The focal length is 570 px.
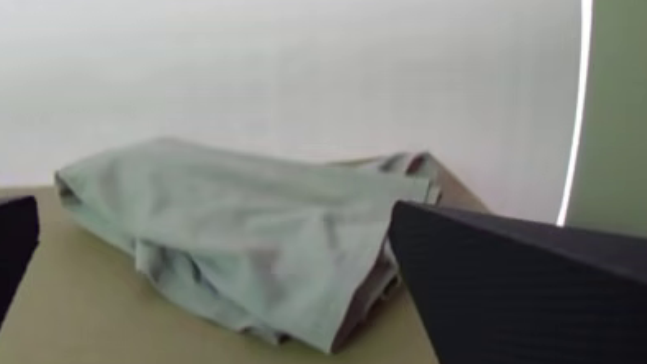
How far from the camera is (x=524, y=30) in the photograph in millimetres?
672

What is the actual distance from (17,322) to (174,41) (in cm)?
33.4

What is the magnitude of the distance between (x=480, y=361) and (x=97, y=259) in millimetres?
408

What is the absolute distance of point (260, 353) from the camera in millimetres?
349

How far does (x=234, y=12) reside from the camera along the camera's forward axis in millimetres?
564

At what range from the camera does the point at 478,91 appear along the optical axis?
0.69 meters

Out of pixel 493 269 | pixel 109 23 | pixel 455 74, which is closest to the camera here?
pixel 493 269

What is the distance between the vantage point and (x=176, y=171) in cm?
47.1

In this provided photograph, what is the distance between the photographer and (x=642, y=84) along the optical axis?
667 mm

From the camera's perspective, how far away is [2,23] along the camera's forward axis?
50.3 cm

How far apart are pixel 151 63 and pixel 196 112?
2.85 inches

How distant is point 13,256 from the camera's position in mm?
91

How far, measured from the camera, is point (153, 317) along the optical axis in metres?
0.38

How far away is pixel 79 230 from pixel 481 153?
0.50m

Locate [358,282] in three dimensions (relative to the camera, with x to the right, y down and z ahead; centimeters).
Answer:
(2.4, 6.6, 36.3)

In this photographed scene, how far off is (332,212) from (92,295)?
19.3cm

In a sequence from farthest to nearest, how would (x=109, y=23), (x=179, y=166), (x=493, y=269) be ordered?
(x=109, y=23) > (x=179, y=166) > (x=493, y=269)

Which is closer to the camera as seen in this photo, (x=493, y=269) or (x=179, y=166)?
(x=493, y=269)

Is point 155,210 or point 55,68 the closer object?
point 155,210

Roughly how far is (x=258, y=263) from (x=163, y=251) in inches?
3.04

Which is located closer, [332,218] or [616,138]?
[332,218]

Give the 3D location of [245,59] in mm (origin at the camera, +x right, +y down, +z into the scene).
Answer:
(-82, -130, 587)

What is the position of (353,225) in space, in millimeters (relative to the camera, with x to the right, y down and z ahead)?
(23, 33, 426)
